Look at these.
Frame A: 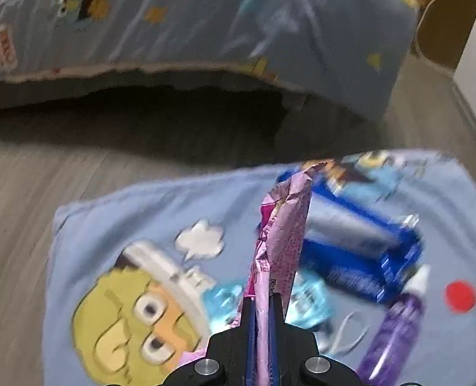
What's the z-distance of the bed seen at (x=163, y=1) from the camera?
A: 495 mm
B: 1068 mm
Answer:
A: 495 mm
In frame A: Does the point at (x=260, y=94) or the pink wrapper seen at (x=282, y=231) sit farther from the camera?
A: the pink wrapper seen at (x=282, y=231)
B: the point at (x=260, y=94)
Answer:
B: the point at (x=260, y=94)
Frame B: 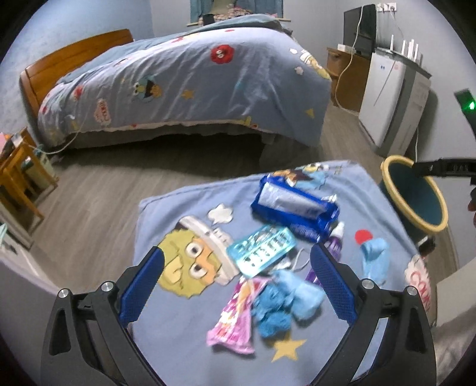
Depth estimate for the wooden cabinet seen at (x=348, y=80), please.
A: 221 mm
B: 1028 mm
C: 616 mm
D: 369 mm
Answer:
B: 1028 mm
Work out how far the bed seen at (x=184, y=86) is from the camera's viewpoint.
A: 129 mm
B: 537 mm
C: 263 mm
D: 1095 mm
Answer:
B: 537 mm
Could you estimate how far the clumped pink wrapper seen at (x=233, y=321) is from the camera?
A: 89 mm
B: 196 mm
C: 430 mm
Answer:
B: 196 mm
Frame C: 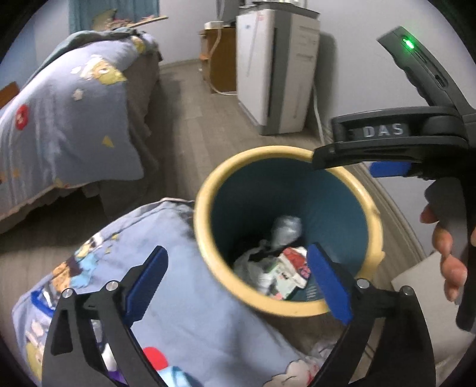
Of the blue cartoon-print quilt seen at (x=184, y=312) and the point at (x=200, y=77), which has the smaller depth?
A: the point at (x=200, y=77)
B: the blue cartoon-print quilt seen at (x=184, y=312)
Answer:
B: the blue cartoon-print quilt seen at (x=184, y=312)
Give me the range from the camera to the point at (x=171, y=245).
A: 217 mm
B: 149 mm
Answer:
A: 217 mm
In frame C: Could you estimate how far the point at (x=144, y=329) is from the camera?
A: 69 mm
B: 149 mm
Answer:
B: 149 mm
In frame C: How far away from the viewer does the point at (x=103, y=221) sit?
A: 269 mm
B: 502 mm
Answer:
B: 502 mm
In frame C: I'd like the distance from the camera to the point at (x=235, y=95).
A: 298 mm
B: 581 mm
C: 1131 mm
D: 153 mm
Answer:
C: 1131 mm
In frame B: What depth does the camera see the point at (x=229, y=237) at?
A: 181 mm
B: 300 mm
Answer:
B: 300 mm
